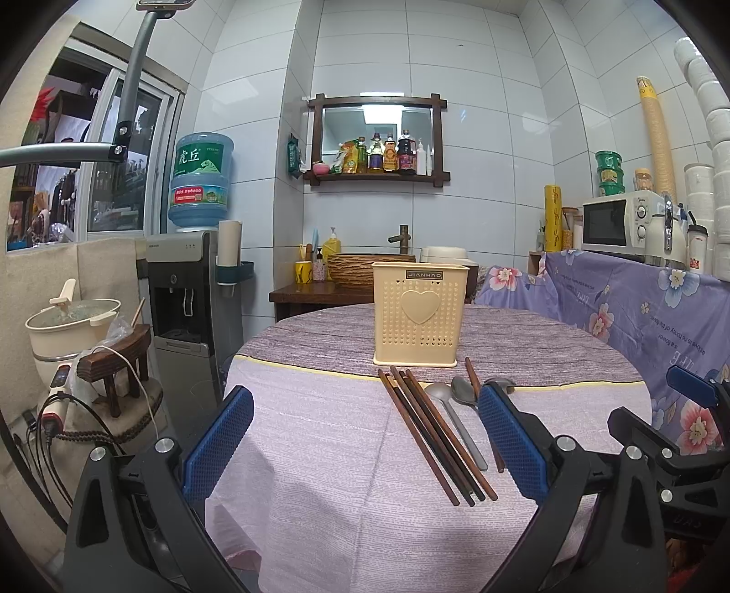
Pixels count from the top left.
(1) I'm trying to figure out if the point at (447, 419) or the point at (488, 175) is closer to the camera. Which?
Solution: point at (447, 419)
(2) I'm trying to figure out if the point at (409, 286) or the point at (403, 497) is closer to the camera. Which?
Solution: point at (403, 497)
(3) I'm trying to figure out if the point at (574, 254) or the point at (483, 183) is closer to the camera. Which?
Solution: point at (574, 254)
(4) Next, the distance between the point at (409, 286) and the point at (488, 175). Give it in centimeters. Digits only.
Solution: 131.6
